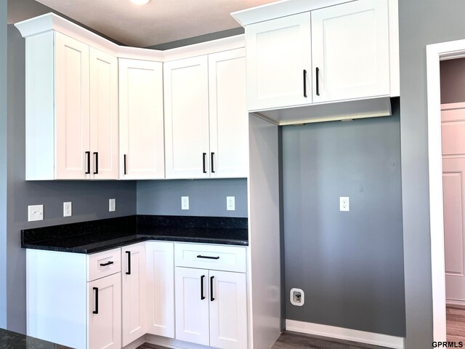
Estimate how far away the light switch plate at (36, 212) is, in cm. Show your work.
Endpoints: (35, 204), (35, 221)
True span ≈ 11.7 cm
Span in pixels = 221 − 204 = 17 px
Focal length ≈ 330 px
Distance = focal length × true span / span in pixels = 330 × 11.7 / 17 = 227.1 cm
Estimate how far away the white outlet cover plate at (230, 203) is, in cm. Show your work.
Endpoints: (230, 196), (230, 210)
True span ≈ 12.9 cm
Span in pixels = 210 − 196 = 14 px
Distance = focal length × true span / span in pixels = 330 × 12.9 / 14 = 304.1 cm
